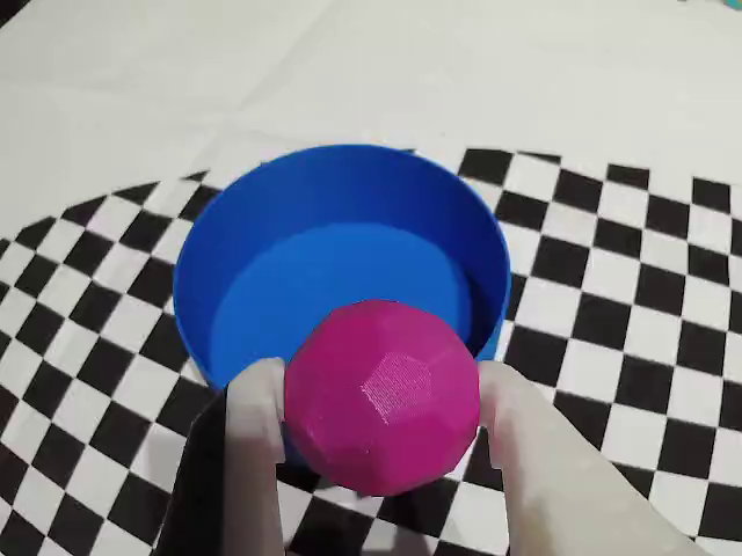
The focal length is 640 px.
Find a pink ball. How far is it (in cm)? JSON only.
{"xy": [383, 381], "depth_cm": 11.1}
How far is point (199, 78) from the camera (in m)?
0.303
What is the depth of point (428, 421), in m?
0.111
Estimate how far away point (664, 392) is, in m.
0.198
